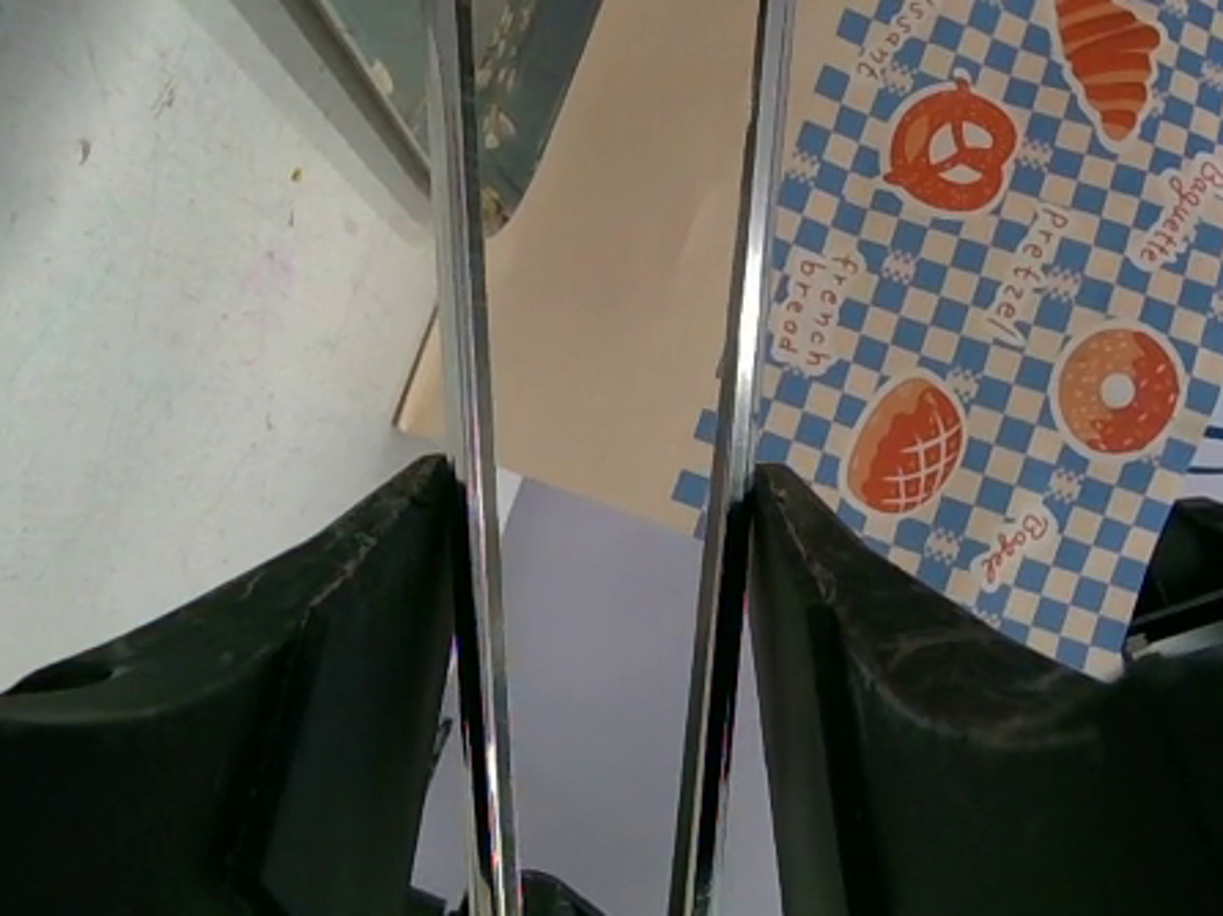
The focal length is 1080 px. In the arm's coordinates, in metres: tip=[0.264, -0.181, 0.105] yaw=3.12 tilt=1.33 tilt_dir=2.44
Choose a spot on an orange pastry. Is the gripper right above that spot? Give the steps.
Orange pastry: pixel (1109, 42)
Spot straight below the gripper: (1, 290)
Error right in the picture: about 0.197 m
Error up in the picture: about -0.266 m, ignoring height (the point only appears above the landing spot because of the viewpoint)
Picture right, in the arm's axes = (cos(yaw), sin(yaw)) = (cos(3.12), sin(3.12)) = (-1.000, 0.022)
Picture up, in the arm's axes = (-sin(yaw), cos(yaw)) = (-0.022, -1.000)
Move = error right * picture right + error up * picture up = 0.197 * (-1.000, 0.022) + (-0.266) * (-0.022, -1.000) = (-0.191, 0.270) m
Target = tip + move = (0.264, -0.181) + (-0.191, 0.270) = (0.073, 0.089) m
Length of the move = sqrt((-0.191)^2 + 0.270^2) = 0.331 m
Lined up (within 0.02 m)? 0.331 >= 0.02, so no
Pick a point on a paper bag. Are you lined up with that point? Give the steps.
Paper bag: pixel (1029, 105)
Spot straight below the gripper: (1, 290)
Error right in the picture: about 0.163 m
Error up in the picture: about -0.263 m, ignoring height (the point only appears above the landing spot because of the viewpoint)
Picture right, in the arm's axes = (cos(yaw), sin(yaw)) = (cos(3.12), sin(3.12)) = (-1.000, 0.022)
Picture up, in the arm's axes = (-sin(yaw), cos(yaw)) = (-0.022, -1.000)
Move = error right * picture right + error up * picture up = 0.163 * (-1.000, 0.022) + (-0.263) * (-0.022, -1.000) = (-0.157, 0.267) m
Target = tip + move = (0.264, -0.181) + (-0.157, 0.267) = (0.107, 0.086) m
Length of the move = sqrt((-0.157)^2 + 0.267^2) = 0.310 m
Lined up (within 0.02 m)? 0.310 >= 0.02, so no
